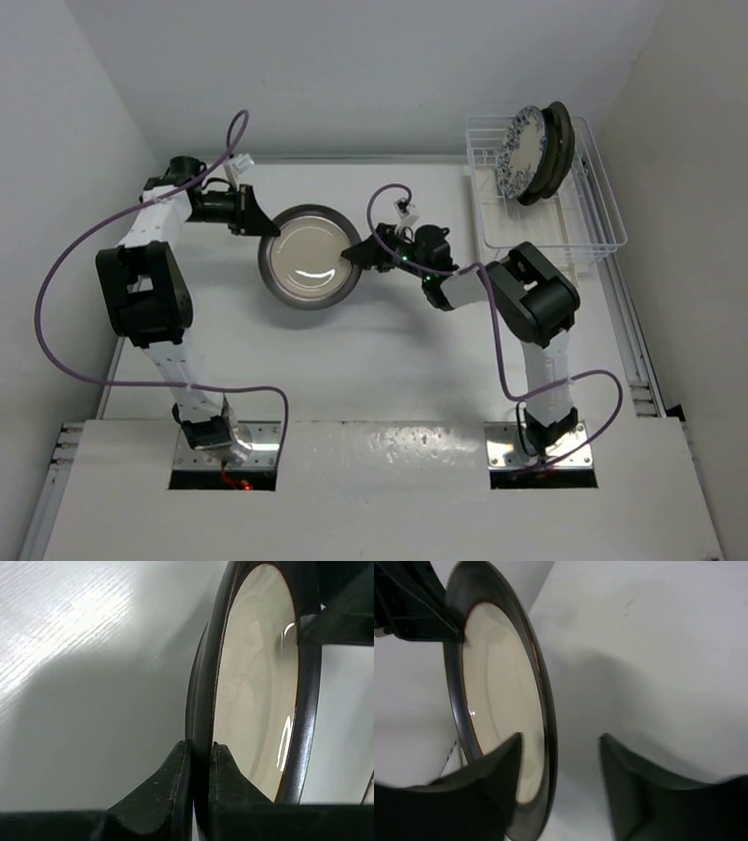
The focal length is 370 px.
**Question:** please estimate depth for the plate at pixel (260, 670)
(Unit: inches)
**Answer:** About 8.5 inches

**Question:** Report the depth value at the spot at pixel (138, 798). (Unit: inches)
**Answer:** About 3.5 inches

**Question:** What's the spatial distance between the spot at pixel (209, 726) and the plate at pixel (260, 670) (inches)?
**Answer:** About 4.1 inches

